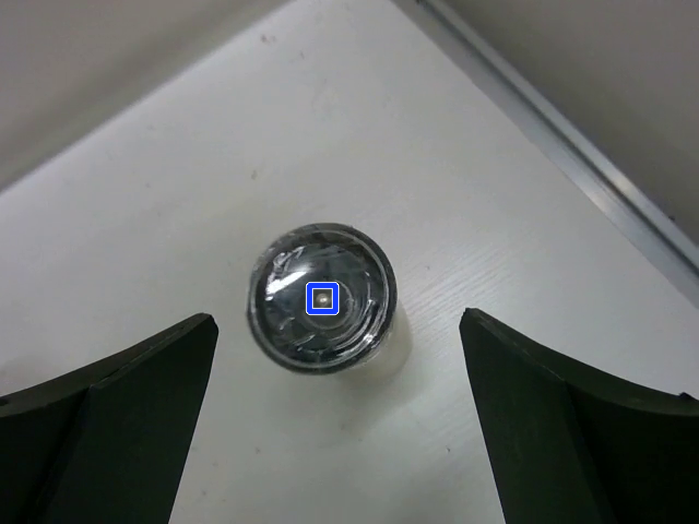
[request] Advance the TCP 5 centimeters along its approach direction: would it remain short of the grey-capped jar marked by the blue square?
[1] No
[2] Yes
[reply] [1]
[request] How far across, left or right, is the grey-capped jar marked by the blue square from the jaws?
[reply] left: 0.6 centimeters
